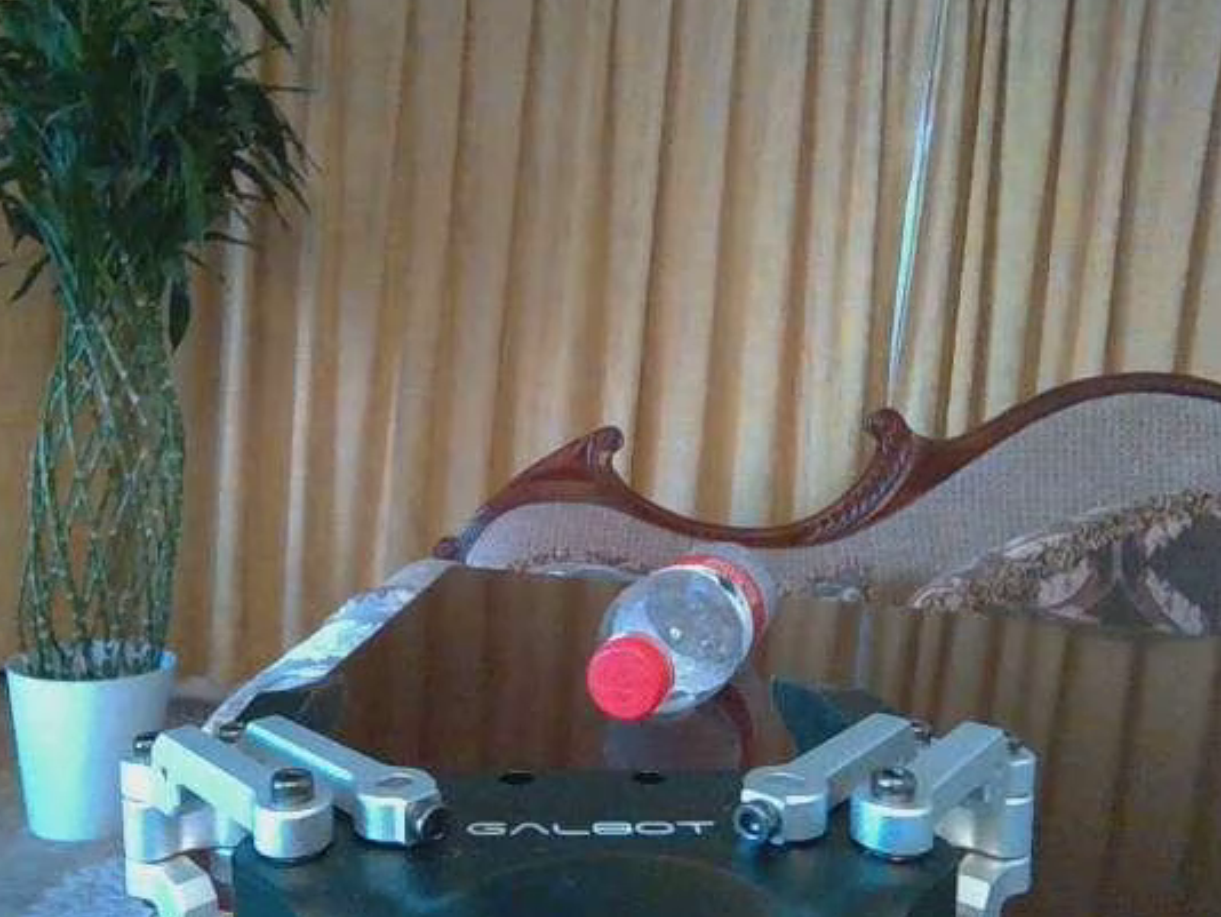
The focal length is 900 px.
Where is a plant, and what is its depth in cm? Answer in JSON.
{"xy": [113, 113], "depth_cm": 167.8}
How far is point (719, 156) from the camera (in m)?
2.285
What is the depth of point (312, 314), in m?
2.438
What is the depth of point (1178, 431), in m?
1.703
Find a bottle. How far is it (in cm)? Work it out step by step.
Position in the image: (682, 627)
Edge pixels: (649, 574), (710, 697)
Size in the image = √((710 − 649)² + (697 − 574)²) = 137 px
Actual size ≈ 6.4 cm
Distance from the camera = focal length × actual size ÷ size in the image = 900 × 6.4 ÷ 137 = 42.0 cm
